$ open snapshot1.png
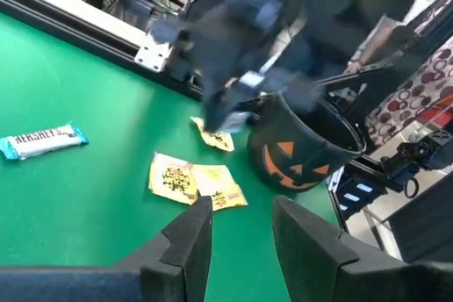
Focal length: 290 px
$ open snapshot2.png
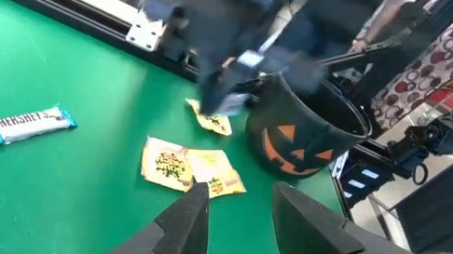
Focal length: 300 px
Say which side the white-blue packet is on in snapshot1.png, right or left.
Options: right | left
left
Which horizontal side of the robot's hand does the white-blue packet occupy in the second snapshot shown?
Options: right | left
left
